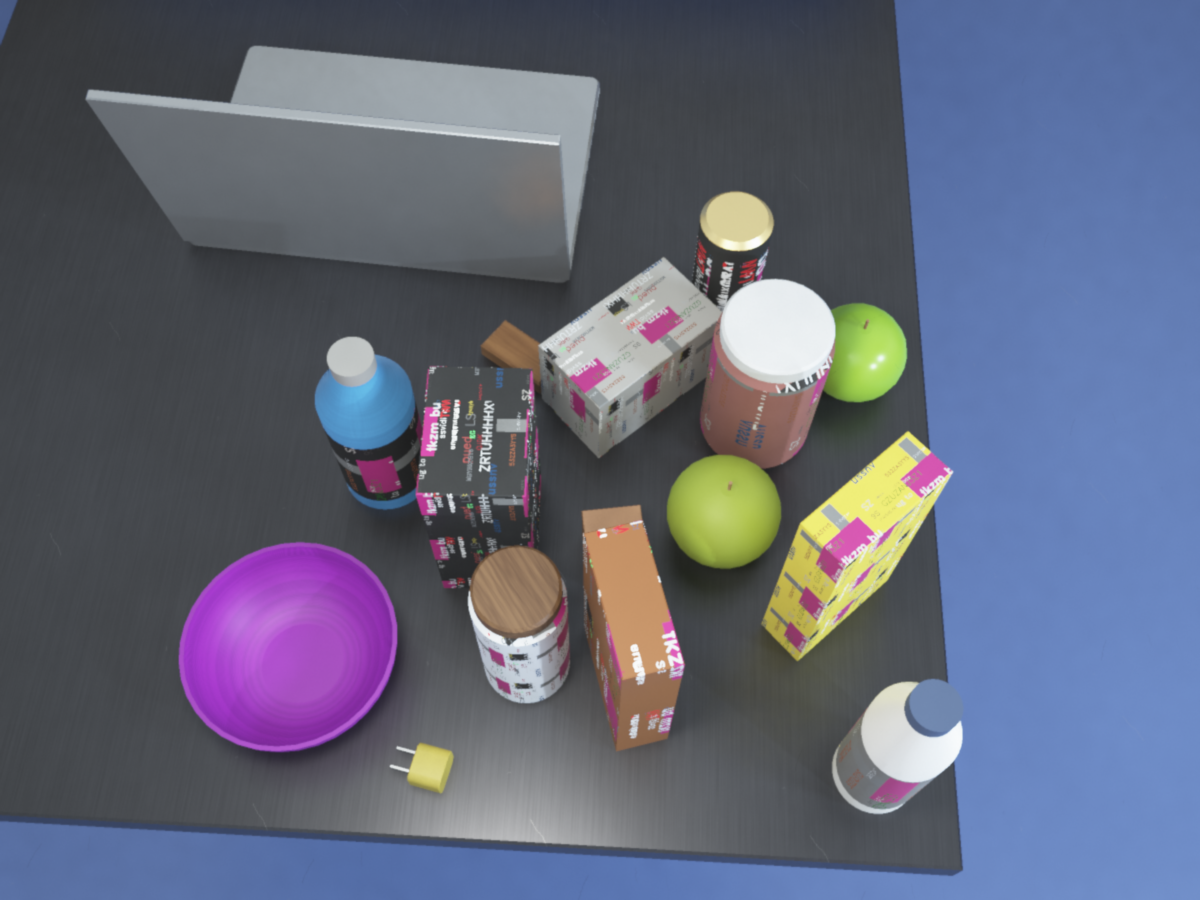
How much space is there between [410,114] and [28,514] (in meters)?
0.46

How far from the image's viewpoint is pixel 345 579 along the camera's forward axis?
0.86m

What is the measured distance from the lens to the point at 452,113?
1.07 m

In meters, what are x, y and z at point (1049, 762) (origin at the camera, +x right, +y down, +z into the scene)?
(0.567, 0.394, 1.529)

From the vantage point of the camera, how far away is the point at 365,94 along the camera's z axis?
3.559 feet

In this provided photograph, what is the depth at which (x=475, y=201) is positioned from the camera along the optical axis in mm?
895

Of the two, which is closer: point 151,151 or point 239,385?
point 151,151

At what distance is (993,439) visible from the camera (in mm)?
1738

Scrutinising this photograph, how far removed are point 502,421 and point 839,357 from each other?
284 millimetres

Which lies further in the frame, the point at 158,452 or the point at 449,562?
the point at 158,452

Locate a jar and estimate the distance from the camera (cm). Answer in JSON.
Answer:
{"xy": [767, 371], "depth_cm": 80.6}

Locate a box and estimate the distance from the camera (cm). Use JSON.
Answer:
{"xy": [628, 356], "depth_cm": 88.2}

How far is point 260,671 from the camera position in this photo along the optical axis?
0.85 metres

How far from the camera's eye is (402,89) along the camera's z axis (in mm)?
1088

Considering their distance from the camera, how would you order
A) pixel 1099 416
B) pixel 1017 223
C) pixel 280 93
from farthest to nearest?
pixel 1017 223 → pixel 1099 416 → pixel 280 93

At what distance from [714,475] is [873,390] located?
0.16 metres

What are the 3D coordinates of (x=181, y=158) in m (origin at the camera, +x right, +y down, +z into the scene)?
(-0.306, -0.213, 0.886)

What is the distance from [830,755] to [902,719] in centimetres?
14.8

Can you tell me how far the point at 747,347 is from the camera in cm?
81.3
